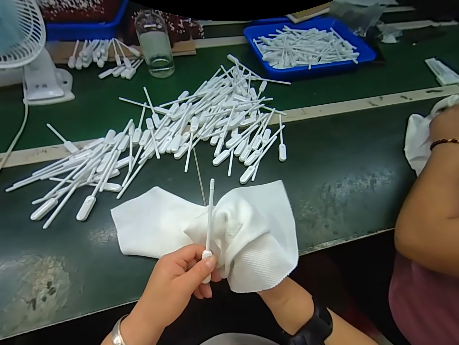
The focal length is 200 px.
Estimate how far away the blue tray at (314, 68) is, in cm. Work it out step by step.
Opposite edges: (244, 29), (375, 56)
Real size ~ 44.3 cm
Size in pixels = sqrt((375 - 244)**2 + (56 - 29)**2) = 134 px
Depth = focal length * real size / size in pixels = 200 * 44.3 / 134 = 66.1 cm
